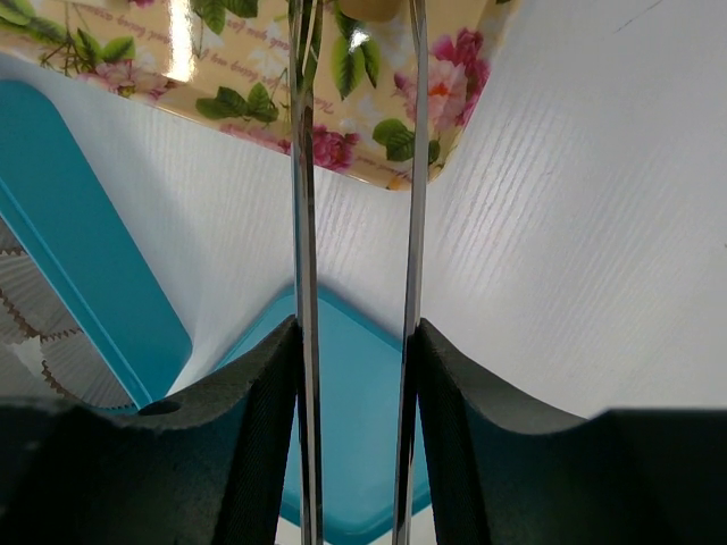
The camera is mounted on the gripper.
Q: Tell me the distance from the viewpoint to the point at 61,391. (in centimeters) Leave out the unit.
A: 26.4
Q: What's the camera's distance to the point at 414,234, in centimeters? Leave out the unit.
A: 23.1
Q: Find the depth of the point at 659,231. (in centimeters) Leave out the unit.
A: 22.3
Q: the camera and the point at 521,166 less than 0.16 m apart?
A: no
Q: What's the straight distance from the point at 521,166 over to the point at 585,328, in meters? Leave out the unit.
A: 0.106
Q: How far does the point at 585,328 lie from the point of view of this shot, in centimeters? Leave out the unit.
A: 25.4
